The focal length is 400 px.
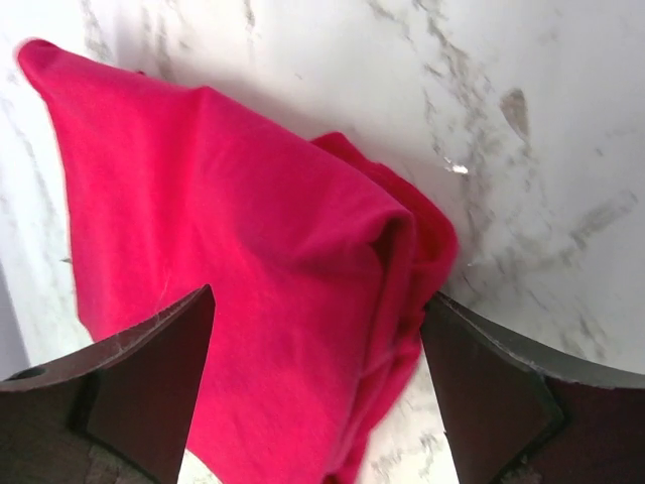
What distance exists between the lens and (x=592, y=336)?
0.393 ft

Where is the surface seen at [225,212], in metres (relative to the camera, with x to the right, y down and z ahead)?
(-0.039, -0.013, 0.163)

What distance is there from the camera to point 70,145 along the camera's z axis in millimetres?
223

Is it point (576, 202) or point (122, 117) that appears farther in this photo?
point (122, 117)

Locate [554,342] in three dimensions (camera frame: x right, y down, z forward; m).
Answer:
(0.076, 0.032, 0.127)

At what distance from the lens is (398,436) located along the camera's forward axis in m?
0.178

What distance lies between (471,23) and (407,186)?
0.179 ft

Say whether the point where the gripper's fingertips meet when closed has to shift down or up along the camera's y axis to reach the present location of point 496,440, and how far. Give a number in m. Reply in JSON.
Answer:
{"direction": "down", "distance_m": 0.022}

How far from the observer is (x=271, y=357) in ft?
0.558

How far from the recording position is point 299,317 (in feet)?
0.501

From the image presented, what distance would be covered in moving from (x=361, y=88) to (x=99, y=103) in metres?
0.134

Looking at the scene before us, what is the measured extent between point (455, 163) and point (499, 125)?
1.8 cm

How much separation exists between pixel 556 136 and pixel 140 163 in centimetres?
17.7

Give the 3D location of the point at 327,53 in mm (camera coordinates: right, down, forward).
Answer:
(3, -74, 153)

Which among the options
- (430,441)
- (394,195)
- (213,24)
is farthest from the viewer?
(213,24)

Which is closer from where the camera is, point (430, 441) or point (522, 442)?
point (522, 442)

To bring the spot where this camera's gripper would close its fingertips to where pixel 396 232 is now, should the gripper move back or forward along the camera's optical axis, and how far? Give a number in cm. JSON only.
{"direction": "back", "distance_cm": 2.1}

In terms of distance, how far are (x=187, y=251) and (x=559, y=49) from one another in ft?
0.551

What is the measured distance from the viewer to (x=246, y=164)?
156 millimetres

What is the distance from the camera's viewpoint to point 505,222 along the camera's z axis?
0.419 feet

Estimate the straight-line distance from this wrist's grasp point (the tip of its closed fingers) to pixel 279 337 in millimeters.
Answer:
28

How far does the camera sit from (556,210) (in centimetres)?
11.8

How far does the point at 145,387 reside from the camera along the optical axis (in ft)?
0.300

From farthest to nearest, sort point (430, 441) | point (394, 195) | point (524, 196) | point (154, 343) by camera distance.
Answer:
point (430, 441)
point (394, 195)
point (524, 196)
point (154, 343)

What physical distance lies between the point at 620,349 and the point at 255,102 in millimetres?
168

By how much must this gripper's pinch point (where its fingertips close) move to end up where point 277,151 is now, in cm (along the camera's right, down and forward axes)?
(-1.5, -5.6, 0.2)

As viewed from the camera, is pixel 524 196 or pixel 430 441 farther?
pixel 430 441
